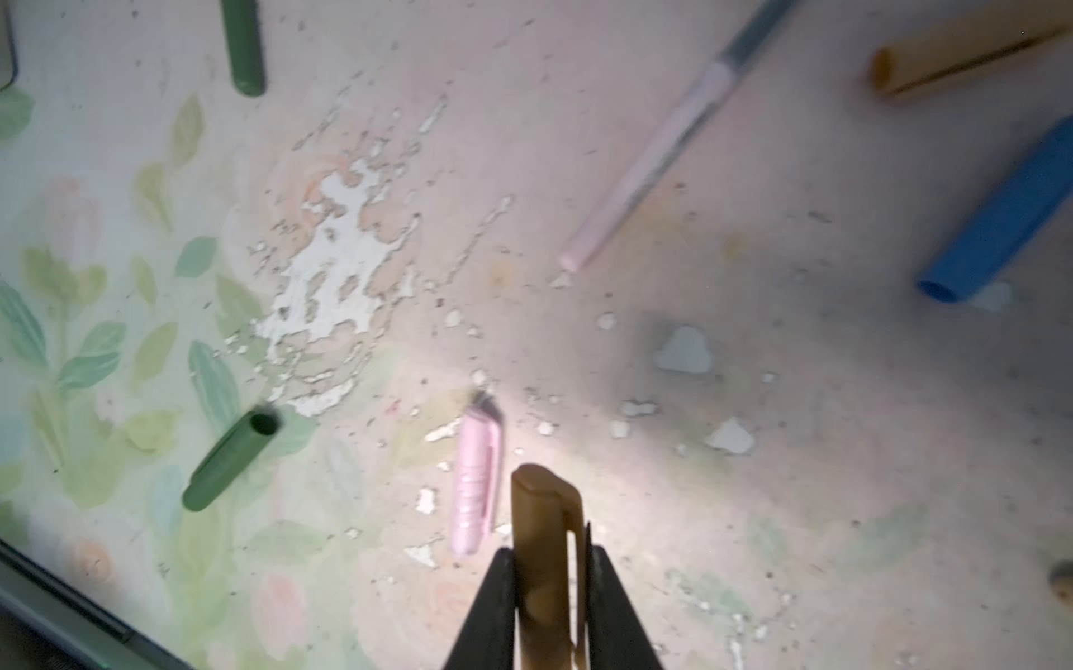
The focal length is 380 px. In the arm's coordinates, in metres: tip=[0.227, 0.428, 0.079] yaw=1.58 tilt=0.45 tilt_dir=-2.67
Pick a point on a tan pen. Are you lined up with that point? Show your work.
Tan pen: pixel (534, 520)
Where the gripper would land: (541, 566)
Gap right in the picture: about 0.001 m
Gap up in the picture: about 0.017 m
Picture right, in the arm's axes = (cos(yaw), sin(yaw)) = (cos(1.58), sin(1.58)) = (-0.009, 1.000)
Picture up, in the arm's axes = (-sin(yaw), cos(yaw)) = (-1.000, -0.009)
Move = gap right * picture right + gap up * picture up = 0.001 * (-0.009, 1.000) + 0.017 * (-1.000, -0.009) = (-0.017, 0.001) m
New position = tip + move = (0.227, 0.428) + (-0.017, 0.001) = (0.210, 0.429) m
Distance to move = sqrt((-0.017)^2 + 0.001^2) = 0.017 m
Lined up (within 0.02 m)? 0.017 < 0.02, so yes
